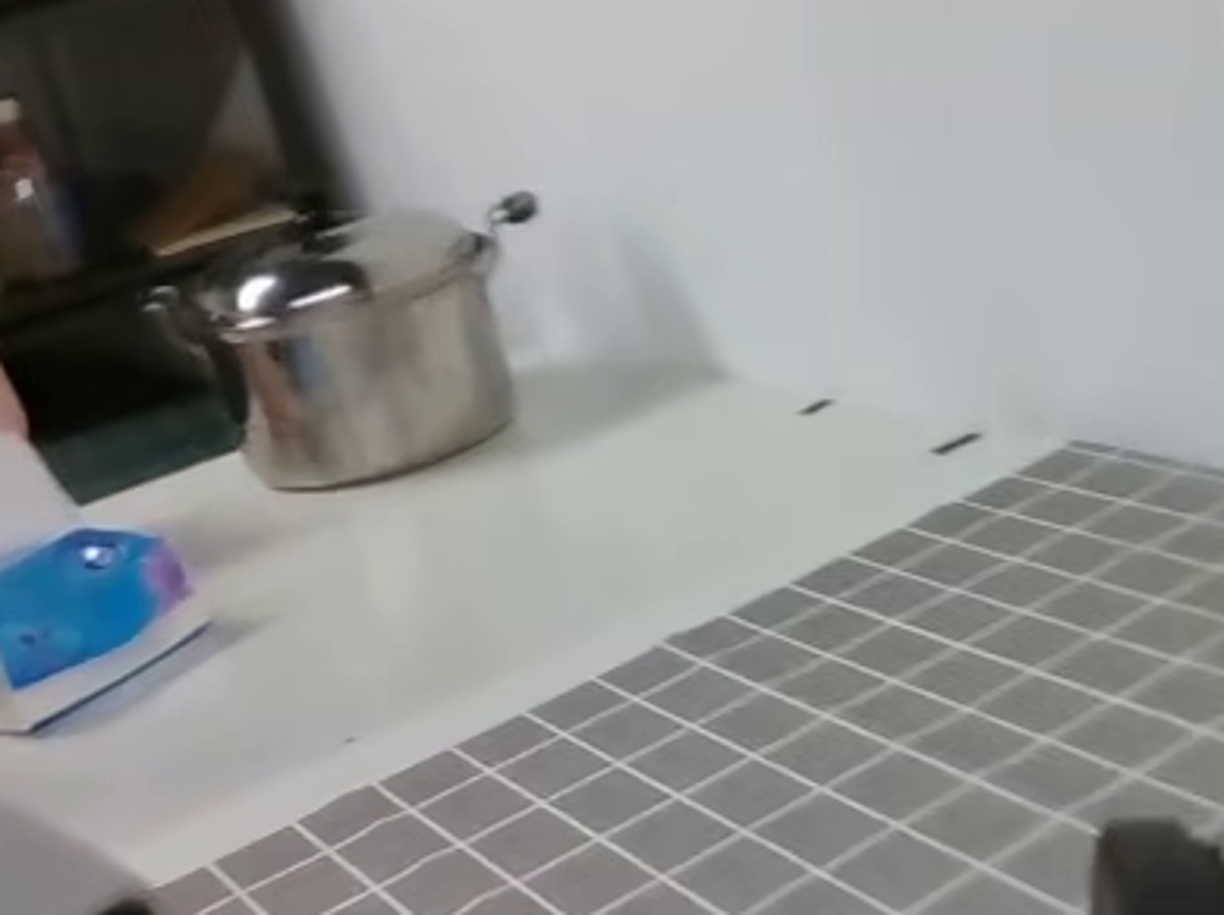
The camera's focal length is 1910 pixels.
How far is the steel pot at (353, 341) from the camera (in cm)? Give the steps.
True span: about 18.4 cm
Edge pixels: (339, 223), (368, 480)
Span in the image = sqrt((368 - 339)^2 + (480 - 223)^2) = 259 px
Distance = focal length * true span / span in the image = 1910 * 18.4 / 259 = 135.7 cm
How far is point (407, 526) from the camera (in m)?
1.171
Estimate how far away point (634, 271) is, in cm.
138.6
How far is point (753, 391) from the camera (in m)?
1.296
